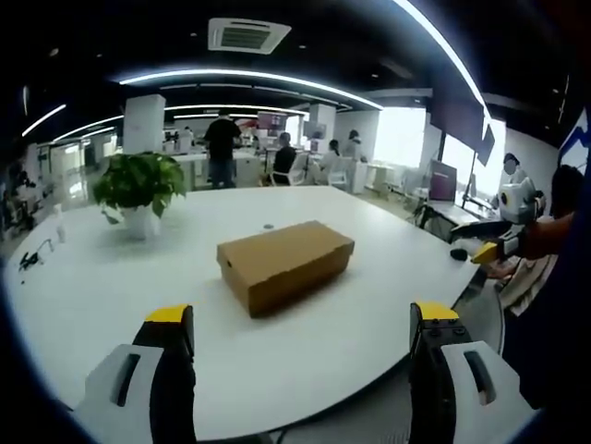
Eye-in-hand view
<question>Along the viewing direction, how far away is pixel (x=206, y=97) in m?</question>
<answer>~4.88 metres</answer>
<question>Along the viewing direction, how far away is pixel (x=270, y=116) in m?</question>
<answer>~3.21 metres</answer>
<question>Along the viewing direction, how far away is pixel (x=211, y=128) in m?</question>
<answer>~2.39 metres</answer>
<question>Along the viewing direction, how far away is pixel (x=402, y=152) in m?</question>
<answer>~4.70 metres</answer>
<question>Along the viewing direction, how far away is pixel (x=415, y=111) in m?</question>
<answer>~4.15 metres</answer>
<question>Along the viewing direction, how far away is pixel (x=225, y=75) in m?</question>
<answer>~3.53 metres</answer>
